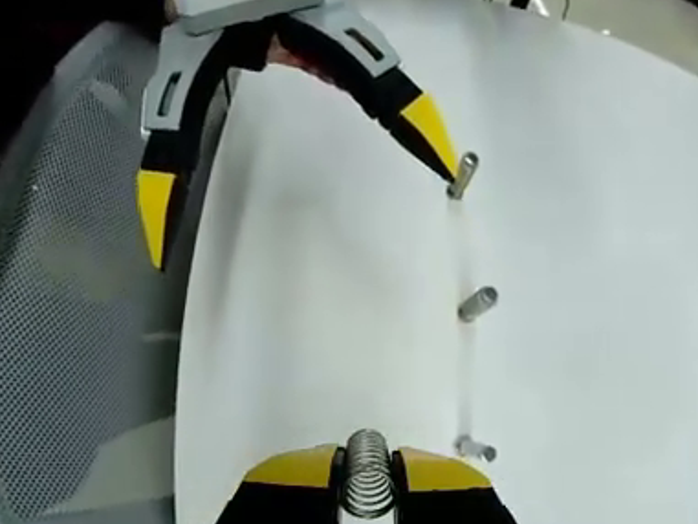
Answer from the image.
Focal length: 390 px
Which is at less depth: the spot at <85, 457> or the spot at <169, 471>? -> It's the spot at <85, 457>.
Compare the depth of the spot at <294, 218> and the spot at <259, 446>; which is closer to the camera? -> The spot at <259, 446> is closer.
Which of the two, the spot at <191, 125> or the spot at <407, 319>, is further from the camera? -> The spot at <407, 319> lies farther out.
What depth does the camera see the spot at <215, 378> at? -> The camera is 28.7 centimeters from the spot at <215, 378>.
